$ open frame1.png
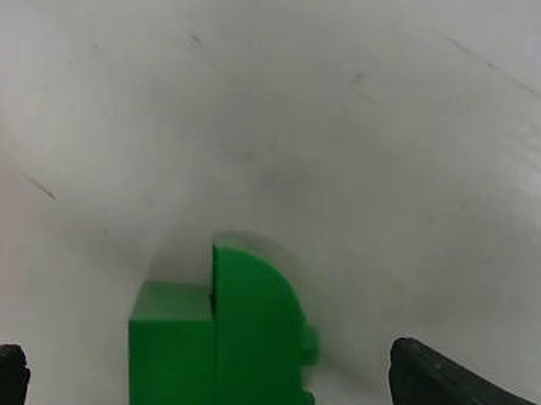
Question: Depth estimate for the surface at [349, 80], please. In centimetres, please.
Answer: 16.0 centimeters

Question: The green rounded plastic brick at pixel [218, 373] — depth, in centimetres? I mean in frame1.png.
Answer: 13.6 centimeters

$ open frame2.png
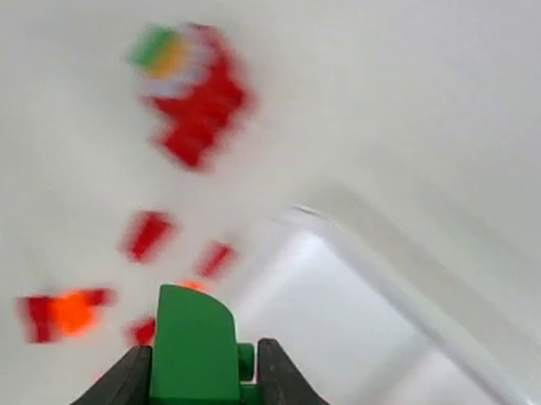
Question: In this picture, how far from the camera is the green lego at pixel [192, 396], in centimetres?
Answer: 12.2 centimeters

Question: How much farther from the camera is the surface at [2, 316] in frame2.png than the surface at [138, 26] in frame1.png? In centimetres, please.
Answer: 27.1 centimeters

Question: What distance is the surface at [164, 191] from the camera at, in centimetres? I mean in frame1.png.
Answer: 17.7 centimeters

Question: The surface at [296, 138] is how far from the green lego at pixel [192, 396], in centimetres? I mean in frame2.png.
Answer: 29.0 centimeters

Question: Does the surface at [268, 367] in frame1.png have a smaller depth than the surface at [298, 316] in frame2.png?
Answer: Yes

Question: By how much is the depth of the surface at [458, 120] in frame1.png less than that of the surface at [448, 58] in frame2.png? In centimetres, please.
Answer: 22.6 centimeters

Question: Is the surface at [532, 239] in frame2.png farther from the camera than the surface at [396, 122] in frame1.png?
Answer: Yes

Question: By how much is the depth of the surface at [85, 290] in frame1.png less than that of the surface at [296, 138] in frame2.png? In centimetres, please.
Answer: 21.3 centimeters

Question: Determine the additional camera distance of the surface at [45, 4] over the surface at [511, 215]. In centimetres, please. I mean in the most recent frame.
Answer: 18.3 centimeters

